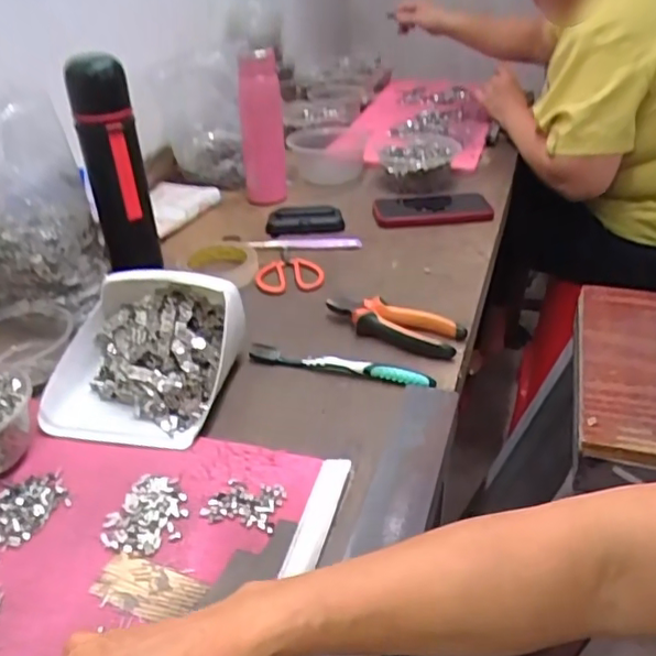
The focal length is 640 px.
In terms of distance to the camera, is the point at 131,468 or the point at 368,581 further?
the point at 131,468

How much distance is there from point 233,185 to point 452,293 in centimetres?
44.6

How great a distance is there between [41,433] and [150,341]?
122 millimetres

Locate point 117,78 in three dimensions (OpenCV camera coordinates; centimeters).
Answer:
(-23.1, -27.3, 70.4)

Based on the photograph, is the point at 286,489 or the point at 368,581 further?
the point at 286,489

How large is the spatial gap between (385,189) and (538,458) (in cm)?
48.7

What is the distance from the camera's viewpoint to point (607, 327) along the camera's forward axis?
2.465ft

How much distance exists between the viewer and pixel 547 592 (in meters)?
0.347

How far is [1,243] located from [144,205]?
0.173 m

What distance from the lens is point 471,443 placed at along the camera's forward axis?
161.5 cm

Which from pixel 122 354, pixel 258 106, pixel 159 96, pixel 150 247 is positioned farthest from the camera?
pixel 159 96

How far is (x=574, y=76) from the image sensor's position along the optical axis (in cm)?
104.9

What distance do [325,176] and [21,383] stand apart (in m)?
0.657

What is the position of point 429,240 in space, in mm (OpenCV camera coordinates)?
(135, -116, 850)

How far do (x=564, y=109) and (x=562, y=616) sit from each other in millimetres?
913

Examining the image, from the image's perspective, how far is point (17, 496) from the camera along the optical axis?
1.619 feet

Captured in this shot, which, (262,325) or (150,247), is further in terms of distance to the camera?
(150,247)

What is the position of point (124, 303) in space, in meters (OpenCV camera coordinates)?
(-0.207, -0.025, 0.656)

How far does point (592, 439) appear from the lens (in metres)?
0.598

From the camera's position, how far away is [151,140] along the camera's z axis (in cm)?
113.3

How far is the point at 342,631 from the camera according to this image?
1.083ft

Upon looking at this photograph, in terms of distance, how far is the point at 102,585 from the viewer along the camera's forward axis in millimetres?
435

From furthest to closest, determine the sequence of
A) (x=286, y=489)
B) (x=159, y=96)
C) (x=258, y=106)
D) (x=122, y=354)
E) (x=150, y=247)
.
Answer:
(x=159, y=96), (x=258, y=106), (x=150, y=247), (x=122, y=354), (x=286, y=489)
